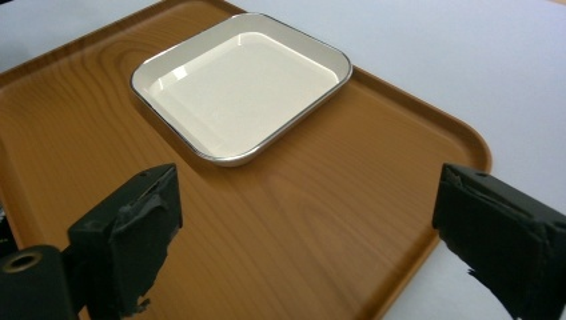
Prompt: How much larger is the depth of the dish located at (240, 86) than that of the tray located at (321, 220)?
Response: ~7.9 cm

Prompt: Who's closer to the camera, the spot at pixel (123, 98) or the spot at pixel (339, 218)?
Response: the spot at pixel (339, 218)

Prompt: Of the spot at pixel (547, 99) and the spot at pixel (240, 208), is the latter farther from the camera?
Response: no

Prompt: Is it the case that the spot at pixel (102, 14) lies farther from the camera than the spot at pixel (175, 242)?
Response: yes

